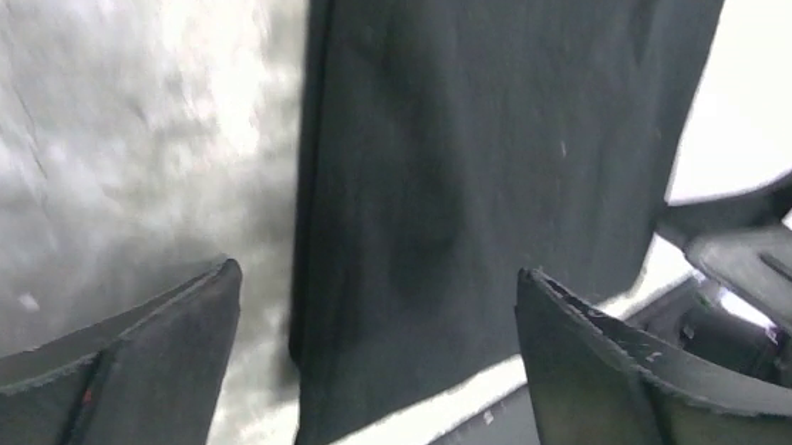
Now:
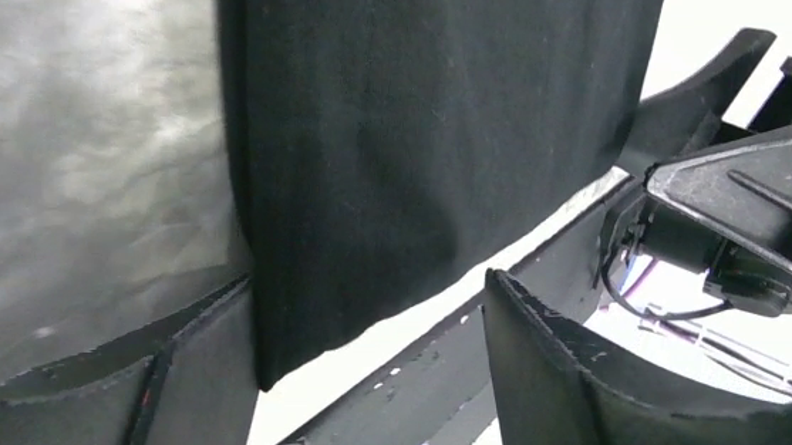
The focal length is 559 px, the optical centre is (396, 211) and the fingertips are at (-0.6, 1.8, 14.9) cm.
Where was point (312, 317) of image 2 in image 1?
[342, 405]
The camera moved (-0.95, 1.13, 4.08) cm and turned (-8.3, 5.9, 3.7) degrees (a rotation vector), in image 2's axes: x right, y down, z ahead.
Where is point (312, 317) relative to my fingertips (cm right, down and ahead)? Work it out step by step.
Same point in image 1: (342, 405)
Lens distortion: small, but the shift is too small to rely on once the turn is undone
Depth by eye ≈ 15.1 cm
Right of the camera = (x - centre x) * depth / focal length = (312 - 396) * 15.1 / 559 = -2.3 cm
Down from the camera = (y - centre y) * depth / focal length = (317 - 211) * 15.1 / 559 = 2.9 cm
From the fingertips = (right, down, depth) - fingertips = (-2.3, 2.9, 15.1) - (-0.6, 1.8, 14.9) = (-1.7, 1.1, 0.2) cm
Would closing now pinch that exact spot? yes
